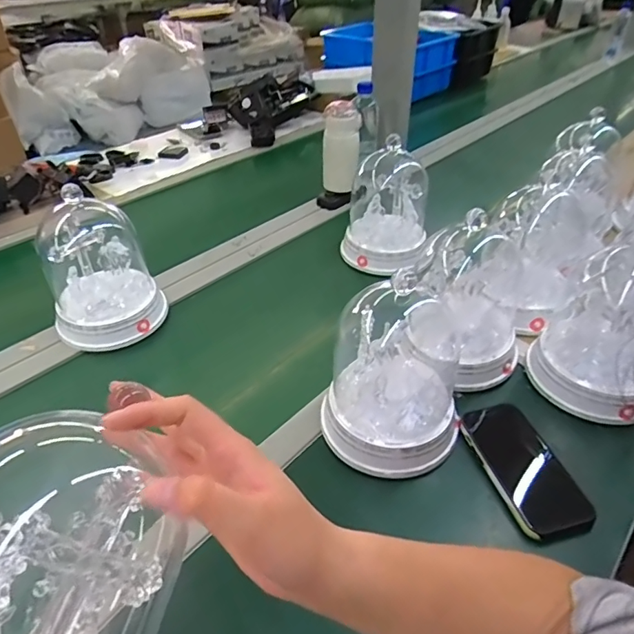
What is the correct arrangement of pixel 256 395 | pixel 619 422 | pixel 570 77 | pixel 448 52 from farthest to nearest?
1. pixel 570 77
2. pixel 448 52
3. pixel 256 395
4. pixel 619 422

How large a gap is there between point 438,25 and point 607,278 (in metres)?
1.463

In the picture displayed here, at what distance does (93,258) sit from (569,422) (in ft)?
2.170

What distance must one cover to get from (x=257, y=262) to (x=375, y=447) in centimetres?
46.8

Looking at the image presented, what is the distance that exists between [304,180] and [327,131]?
0.333 metres

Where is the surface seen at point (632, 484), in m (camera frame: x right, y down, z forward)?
(0.367, 0.195, 0.569)

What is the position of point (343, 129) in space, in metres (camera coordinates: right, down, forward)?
(0.050, -0.352, 0.918)

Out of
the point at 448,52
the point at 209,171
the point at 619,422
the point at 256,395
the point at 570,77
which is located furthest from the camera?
the point at 570,77

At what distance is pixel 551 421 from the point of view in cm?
58.8

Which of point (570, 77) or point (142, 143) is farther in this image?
point (570, 77)

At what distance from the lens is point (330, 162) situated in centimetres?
97.2

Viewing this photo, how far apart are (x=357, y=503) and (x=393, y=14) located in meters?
0.866

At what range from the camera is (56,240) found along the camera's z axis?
64.1cm

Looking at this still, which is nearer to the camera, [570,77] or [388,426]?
[388,426]

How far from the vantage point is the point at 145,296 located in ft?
2.302

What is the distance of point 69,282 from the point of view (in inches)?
25.99

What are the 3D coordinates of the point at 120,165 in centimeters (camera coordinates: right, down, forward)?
(-46.8, -36.1, 117.1)

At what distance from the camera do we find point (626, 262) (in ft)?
1.836

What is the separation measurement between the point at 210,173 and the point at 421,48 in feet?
2.784

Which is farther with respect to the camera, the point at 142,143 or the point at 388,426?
the point at 142,143

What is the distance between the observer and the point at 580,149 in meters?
0.752

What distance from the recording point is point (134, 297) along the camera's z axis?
69.3 centimetres

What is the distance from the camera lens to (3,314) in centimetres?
91.5
